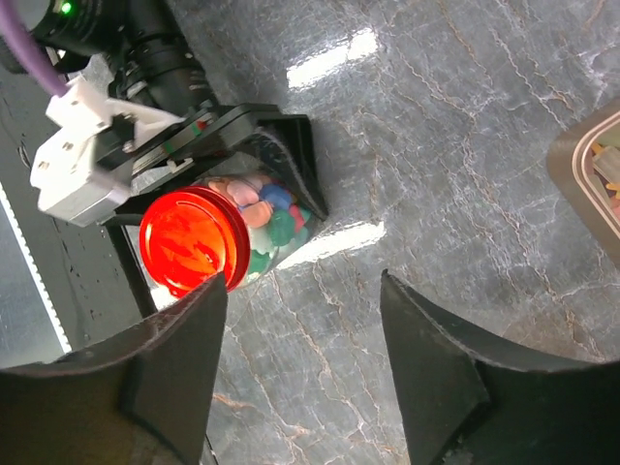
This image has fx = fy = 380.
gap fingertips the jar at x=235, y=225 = 2.6 inches
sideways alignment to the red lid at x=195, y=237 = Left: 2.3 inches
